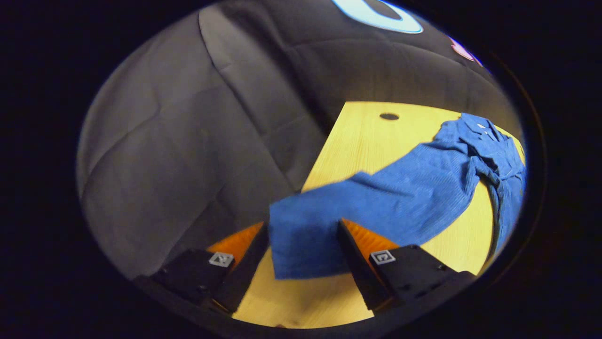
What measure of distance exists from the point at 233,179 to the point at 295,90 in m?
0.45

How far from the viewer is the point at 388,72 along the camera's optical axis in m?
0.31

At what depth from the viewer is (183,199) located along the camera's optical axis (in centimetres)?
34.8

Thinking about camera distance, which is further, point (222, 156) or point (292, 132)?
point (292, 132)

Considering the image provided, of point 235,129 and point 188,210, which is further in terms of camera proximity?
point 235,129

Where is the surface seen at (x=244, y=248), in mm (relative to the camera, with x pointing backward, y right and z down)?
(-90, -41, 61)

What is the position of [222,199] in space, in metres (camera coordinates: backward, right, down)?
(-0.471, -0.278, 0.104)

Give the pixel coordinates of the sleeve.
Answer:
(329, 221)

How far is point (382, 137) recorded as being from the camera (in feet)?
0.96

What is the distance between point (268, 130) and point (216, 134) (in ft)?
0.73

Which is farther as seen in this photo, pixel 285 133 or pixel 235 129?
pixel 285 133

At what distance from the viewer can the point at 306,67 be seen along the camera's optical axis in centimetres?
40.9

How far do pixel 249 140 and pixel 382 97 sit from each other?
0.52m

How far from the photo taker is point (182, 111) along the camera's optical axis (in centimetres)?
29.9

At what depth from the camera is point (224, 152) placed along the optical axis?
45.6 centimetres

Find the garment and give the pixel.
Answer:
[489, 155]

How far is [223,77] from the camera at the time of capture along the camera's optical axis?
368 mm

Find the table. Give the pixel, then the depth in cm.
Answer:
(357,132), 33.3 cm

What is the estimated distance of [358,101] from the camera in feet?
1.52

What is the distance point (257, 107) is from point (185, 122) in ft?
0.91
